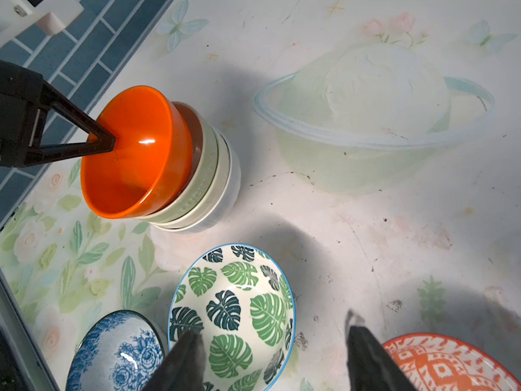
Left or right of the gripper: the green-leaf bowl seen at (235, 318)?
left
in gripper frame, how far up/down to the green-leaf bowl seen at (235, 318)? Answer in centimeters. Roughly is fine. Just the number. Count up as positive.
-17
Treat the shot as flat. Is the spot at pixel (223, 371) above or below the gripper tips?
below
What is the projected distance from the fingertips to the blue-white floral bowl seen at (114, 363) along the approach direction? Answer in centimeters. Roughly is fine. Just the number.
13
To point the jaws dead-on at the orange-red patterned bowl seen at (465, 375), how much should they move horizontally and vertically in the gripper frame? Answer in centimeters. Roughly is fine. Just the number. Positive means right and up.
[+15, -13]
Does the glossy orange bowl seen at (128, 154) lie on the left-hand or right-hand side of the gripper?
left
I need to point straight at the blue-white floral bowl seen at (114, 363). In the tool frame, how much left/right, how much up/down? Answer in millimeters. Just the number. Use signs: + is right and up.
[-166, -221]
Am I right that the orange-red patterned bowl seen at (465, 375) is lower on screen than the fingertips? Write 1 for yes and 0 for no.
1
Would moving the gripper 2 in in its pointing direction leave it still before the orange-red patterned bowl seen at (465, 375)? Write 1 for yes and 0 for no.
1
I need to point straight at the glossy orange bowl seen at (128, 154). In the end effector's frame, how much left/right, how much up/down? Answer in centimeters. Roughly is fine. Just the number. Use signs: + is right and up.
[-15, -3]
